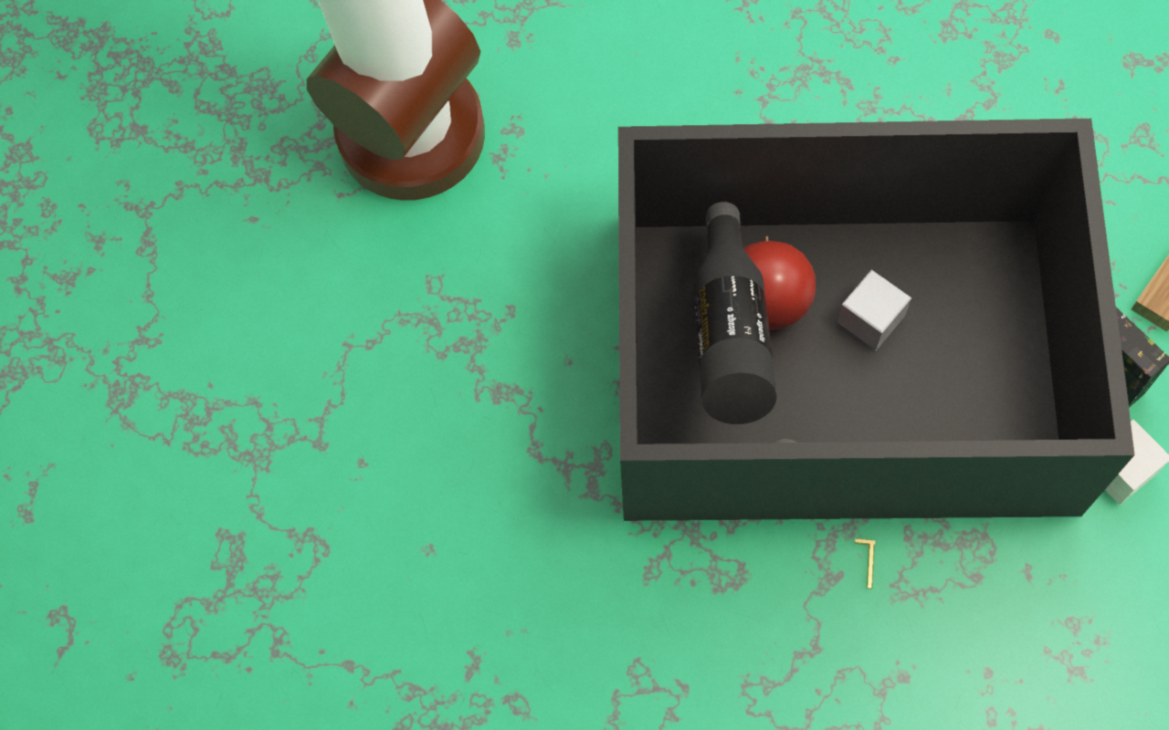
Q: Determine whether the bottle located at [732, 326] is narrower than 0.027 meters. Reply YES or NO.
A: NO.
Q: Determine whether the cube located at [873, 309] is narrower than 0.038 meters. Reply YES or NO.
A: NO.
